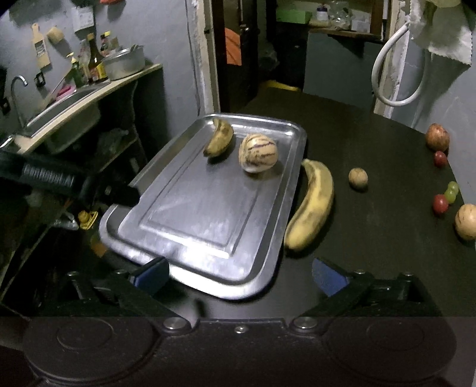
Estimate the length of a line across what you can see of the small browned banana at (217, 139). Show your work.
Actual size: about 2.8 cm
Opposite edges: (211, 137), (229, 143)
Apparent size = sqrt((229 - 211)^2 + (143 - 137)^2) = 19 px
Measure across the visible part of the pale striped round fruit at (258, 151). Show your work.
Actual size: about 5.0 cm
Opposite edges: (258, 133), (258, 173)
Apparent size = 173 - 133 = 40 px
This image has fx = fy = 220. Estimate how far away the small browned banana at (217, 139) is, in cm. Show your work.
Distance = focal length * actual size / apparent size = 220 * 2.8 / 19 = 32.4 cm
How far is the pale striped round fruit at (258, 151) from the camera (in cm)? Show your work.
Distance = focal length * actual size / apparent size = 220 * 5.0 / 40 = 27.5 cm
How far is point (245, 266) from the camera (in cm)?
21.0
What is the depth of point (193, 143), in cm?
35.2
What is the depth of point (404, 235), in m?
0.221
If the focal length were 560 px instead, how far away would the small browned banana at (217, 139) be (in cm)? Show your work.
Distance = focal length * actual size / apparent size = 560 * 2.8 / 19 = 82.5 cm
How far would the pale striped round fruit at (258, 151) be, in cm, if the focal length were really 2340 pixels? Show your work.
Distance = focal length * actual size / apparent size = 2340 * 5.0 / 40 = 292.5 cm
